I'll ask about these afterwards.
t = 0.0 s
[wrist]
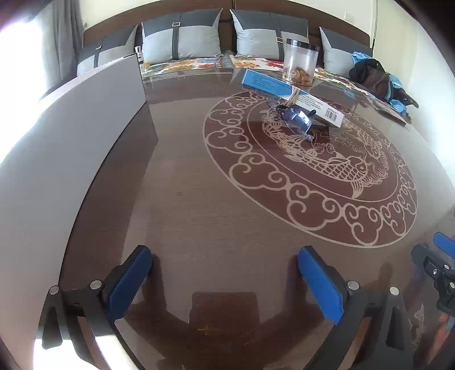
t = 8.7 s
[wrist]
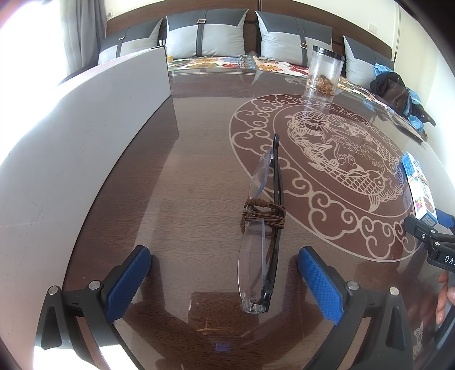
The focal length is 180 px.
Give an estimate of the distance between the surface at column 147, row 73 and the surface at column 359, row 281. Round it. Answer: 13 inches
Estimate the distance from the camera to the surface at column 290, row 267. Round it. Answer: 4 inches
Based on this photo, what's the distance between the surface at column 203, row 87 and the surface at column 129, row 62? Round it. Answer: 7 inches
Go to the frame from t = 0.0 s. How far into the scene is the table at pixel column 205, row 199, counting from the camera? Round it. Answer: 6 inches
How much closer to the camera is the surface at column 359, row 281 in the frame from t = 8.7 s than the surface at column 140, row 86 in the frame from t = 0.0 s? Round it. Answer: 6 inches
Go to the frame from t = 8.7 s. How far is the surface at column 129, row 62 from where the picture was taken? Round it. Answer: 5 inches
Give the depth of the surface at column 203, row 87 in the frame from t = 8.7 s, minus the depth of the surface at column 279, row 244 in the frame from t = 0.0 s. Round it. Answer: 7 inches
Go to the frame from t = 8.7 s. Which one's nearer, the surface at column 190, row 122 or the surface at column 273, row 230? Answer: The surface at column 273, row 230
